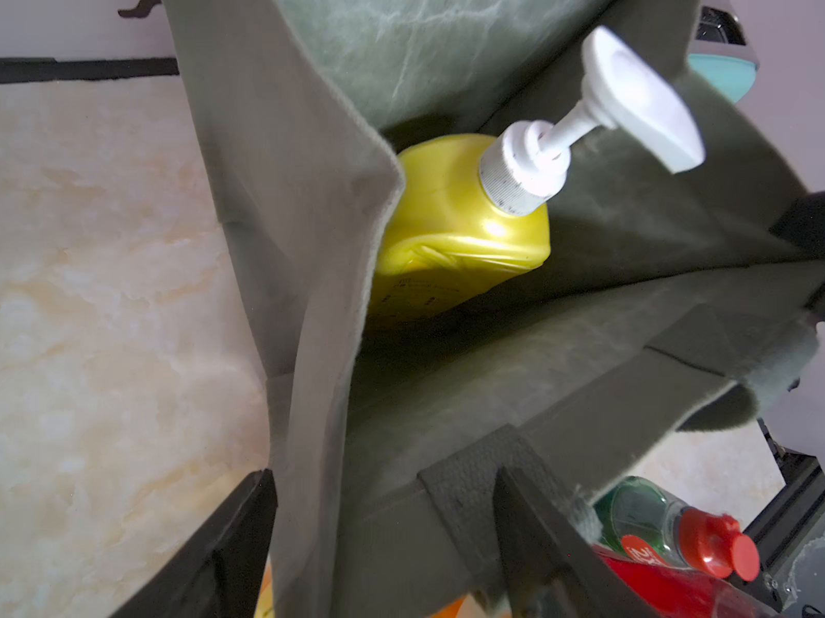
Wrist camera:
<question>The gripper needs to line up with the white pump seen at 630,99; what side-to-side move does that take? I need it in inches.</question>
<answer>From here, 3.1 inches right.</answer>
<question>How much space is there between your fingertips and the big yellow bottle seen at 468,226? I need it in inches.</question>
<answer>Around 4.6 inches to the big yellow bottle seen at 468,226.</answer>
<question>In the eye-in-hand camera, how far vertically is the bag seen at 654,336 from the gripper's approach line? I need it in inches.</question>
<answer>That's 0.5 inches up, gripper frame.</answer>
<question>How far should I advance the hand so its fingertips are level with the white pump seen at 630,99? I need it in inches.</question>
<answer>2.5 inches.</answer>
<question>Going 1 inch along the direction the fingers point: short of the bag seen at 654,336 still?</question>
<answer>Yep.</answer>
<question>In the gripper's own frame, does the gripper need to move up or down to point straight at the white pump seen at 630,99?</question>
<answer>In gripper coordinates, the vertical direction toward the white pump seen at 630,99 is up.</answer>
